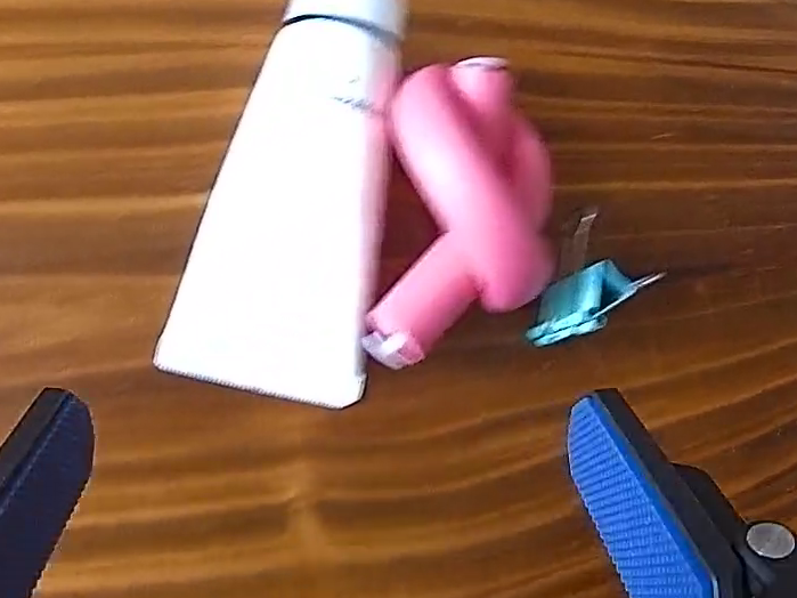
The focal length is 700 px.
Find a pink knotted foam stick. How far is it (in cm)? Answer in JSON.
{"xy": [472, 156], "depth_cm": 14.8}
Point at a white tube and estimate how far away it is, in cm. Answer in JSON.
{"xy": [269, 310], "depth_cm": 15.6}
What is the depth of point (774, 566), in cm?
6.4
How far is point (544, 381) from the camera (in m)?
0.174
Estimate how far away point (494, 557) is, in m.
0.157
